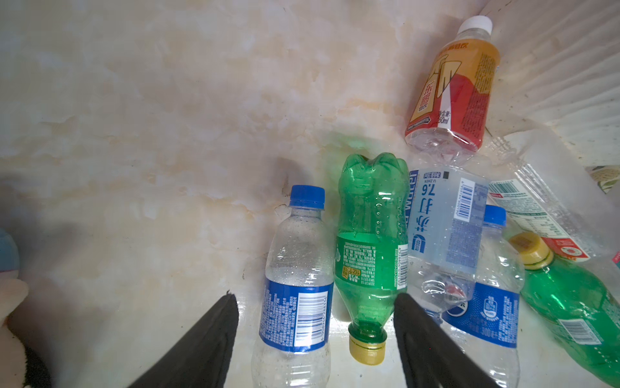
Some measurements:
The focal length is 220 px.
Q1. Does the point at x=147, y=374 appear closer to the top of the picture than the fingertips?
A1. no

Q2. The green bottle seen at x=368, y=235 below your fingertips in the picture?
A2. no

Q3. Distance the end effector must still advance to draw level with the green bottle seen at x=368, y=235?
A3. about 6.8 cm

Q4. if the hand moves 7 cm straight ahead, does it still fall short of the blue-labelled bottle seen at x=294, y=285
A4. no

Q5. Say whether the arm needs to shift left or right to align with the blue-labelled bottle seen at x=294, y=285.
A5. left

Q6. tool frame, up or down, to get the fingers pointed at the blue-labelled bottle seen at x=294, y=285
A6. down

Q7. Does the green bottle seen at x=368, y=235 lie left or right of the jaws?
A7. right

